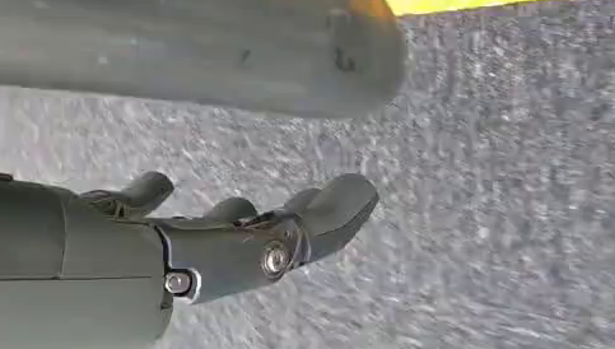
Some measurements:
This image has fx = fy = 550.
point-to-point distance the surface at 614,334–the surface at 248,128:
44.2 centimeters
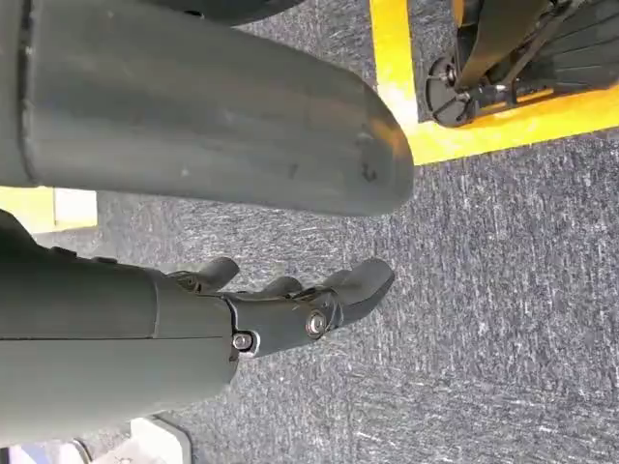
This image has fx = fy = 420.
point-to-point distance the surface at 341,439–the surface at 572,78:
59.1 centimeters
